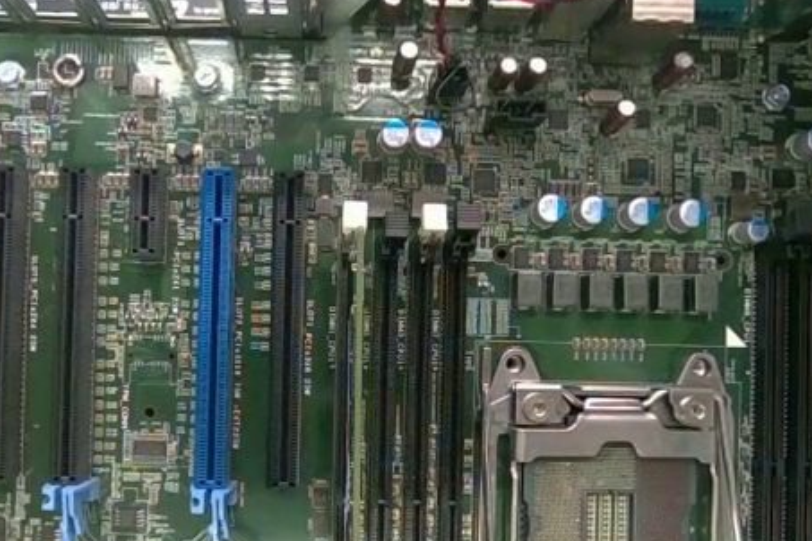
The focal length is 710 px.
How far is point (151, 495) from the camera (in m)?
0.207
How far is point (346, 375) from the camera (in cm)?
20.7
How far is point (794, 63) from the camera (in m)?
0.212
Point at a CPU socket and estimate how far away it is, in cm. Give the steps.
Location: (610, 525)
Endpoints: (477, 520), (742, 528)
Size in pixels = √((742 - 477)² + (528 - 520)²) = 265 px
Actual size ≈ 7.8 cm
Depth = focal length × actual size / size in pixels = 710 × 7.8 / 265 = 20.9 cm
